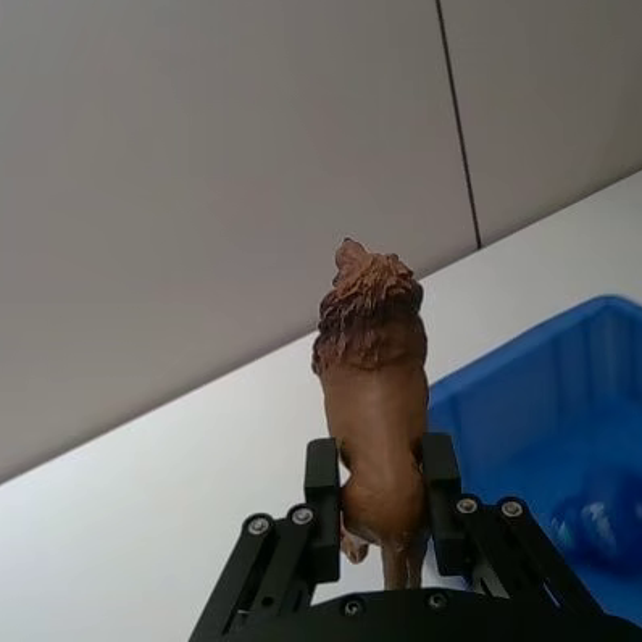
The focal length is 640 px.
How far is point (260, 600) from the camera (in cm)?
14.0
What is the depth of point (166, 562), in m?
0.37
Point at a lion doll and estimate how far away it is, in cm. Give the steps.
Position in the image: (373, 402)
Opposite edges: (326, 415), (426, 412)
Size in the image = sqrt((426 - 326)^2 + (415 - 412)^2) = 100 px
Real size: about 2.8 cm
Distance from the camera = focal length * real size / size in the image = 640 * 2.8 / 100 = 17.9 cm
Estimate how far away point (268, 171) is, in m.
0.50
